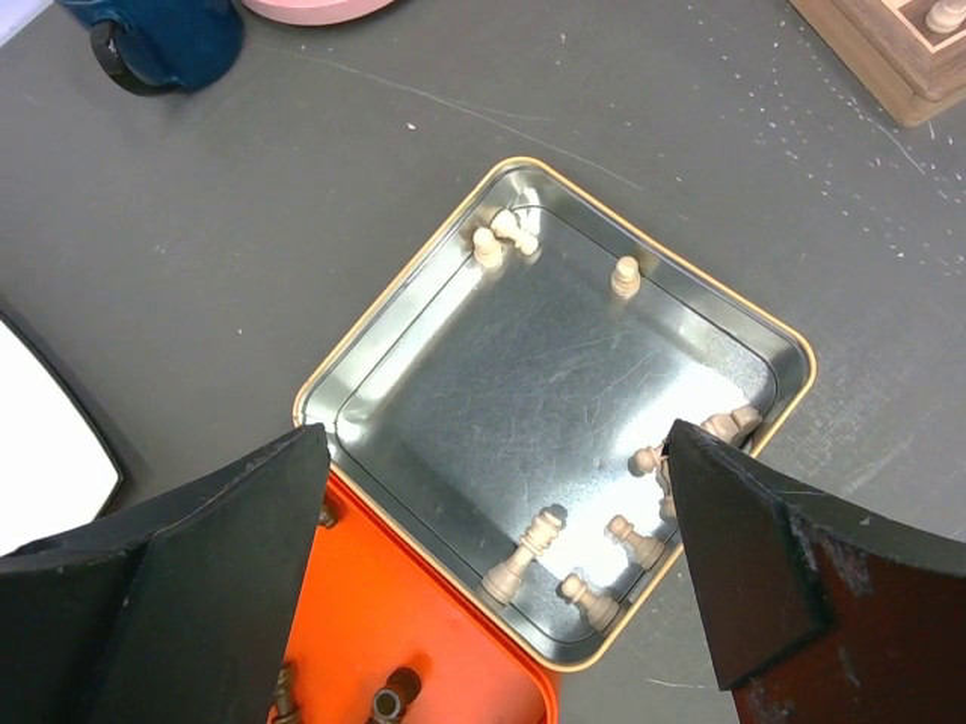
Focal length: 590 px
The correct sideways move for the gripper to avoid the shallow orange plastic tray seen at <378, 611> is to the right.
camera-frame move from the shallow orange plastic tray seen at <378, 611> to the pale cream turned wooden chessmen seen at <504, 579>: 6.6 cm right, 2.5 cm up and 2.3 cm back
